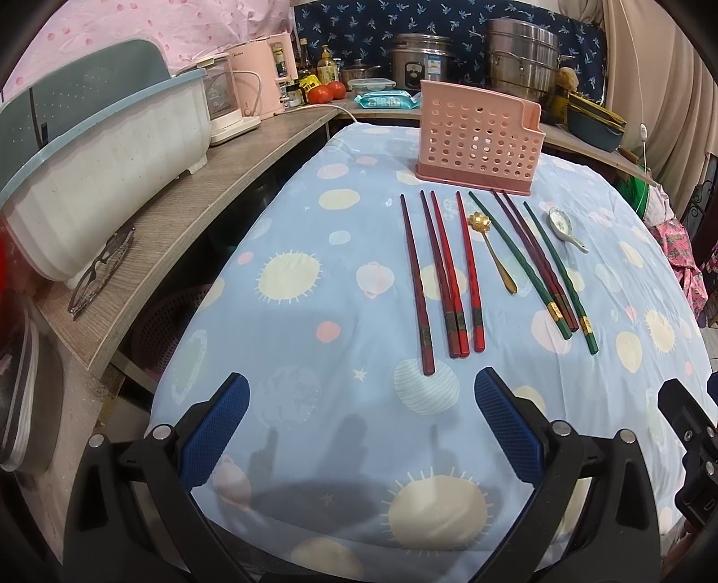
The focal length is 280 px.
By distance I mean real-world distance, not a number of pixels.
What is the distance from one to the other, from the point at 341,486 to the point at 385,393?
0.237 feet

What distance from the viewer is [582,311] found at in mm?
207

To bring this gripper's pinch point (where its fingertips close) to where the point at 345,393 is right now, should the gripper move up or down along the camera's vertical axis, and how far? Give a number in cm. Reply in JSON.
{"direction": "down", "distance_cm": 3.8}

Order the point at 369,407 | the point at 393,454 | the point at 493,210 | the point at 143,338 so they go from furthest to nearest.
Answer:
the point at 143,338 > the point at 493,210 > the point at 369,407 > the point at 393,454

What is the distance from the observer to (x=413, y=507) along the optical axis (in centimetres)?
13.0

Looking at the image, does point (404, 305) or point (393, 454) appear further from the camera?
point (404, 305)

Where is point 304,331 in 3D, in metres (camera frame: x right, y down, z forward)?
(-0.045, 0.033, 0.222)

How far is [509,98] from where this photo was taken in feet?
0.83

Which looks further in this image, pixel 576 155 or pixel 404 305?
pixel 576 155

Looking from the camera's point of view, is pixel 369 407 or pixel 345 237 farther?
pixel 345 237

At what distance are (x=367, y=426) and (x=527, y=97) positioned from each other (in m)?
1.04

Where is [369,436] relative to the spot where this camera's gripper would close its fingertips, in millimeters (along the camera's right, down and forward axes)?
(7, 62, 35)

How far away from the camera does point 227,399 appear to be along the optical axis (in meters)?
0.09

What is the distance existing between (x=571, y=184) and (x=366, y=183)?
0.41m

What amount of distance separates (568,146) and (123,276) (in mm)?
990

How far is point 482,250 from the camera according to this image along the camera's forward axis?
0.28 metres

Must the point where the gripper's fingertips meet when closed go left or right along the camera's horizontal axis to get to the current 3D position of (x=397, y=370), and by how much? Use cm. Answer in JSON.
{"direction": "right", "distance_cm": 2.8}

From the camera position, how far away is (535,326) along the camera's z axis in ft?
0.69

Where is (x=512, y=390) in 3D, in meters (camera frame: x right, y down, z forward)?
(0.115, 0.075, 0.176)

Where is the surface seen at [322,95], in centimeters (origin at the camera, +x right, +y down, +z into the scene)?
(-12.3, -64.2, 73.7)

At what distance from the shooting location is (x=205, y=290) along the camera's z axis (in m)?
0.55

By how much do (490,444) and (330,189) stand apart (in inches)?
13.82

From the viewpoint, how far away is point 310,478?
0.15 m

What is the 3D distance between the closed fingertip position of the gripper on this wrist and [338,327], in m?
0.09

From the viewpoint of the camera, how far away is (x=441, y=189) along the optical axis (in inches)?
14.04

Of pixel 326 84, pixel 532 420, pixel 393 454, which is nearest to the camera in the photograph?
pixel 532 420

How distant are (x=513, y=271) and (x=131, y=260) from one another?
0.42m
